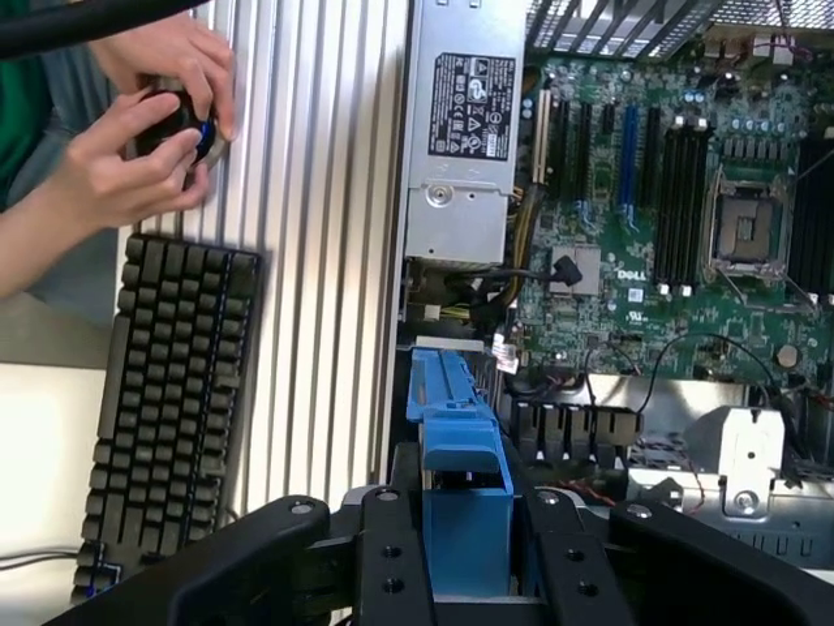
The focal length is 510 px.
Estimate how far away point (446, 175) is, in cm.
32.4
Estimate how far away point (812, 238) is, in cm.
47.0
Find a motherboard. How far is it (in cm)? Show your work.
Pixel: (678, 261)
Endpoints: (673, 338), (680, 60)
Apparent size = sqrt((680 - 673)^2 + (338 - 60)^2) = 278 px
Real size: about 25.6 cm
Distance from the camera = focal length * real size / apparent size = 510 * 25.6 / 278 = 47.0 cm
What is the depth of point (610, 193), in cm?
47.1
